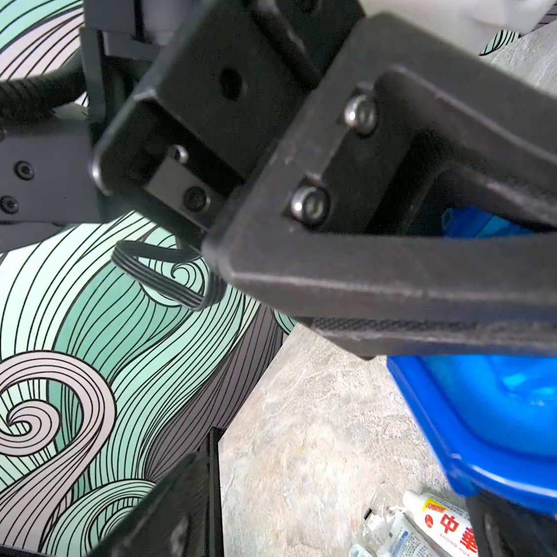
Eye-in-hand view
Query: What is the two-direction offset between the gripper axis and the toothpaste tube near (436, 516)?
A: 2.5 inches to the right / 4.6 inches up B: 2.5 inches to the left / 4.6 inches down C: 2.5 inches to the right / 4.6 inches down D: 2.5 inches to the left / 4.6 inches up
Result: C
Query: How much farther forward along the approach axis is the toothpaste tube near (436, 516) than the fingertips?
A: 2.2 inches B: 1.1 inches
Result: A
